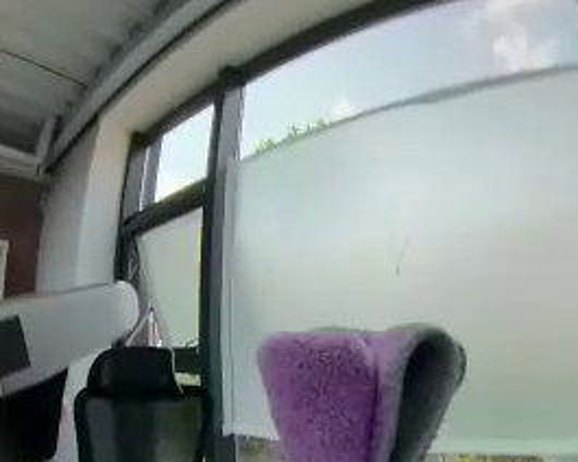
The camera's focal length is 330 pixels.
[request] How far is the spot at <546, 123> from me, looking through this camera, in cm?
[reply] 86.1cm.
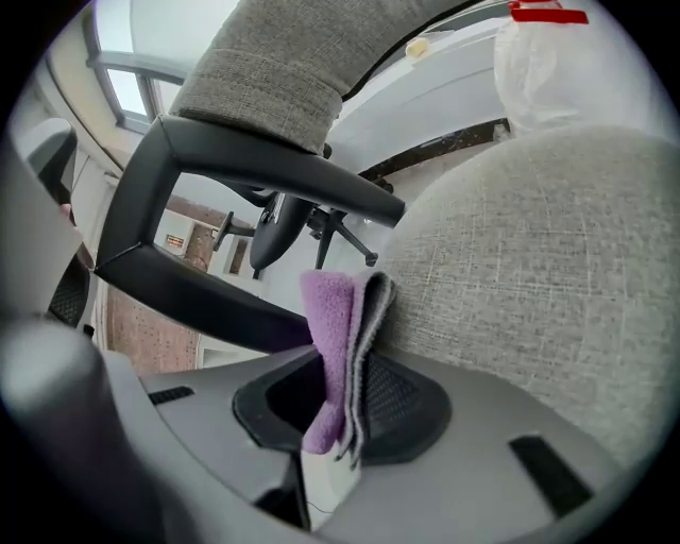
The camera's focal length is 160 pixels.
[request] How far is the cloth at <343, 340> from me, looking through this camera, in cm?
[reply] 8.9cm.
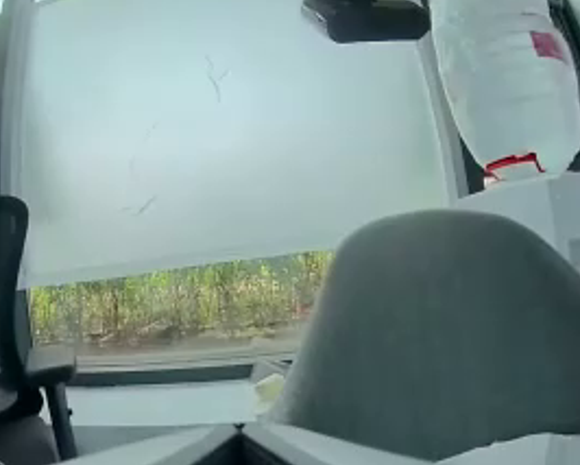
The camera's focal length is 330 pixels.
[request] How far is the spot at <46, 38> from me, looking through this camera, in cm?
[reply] 105.7cm.
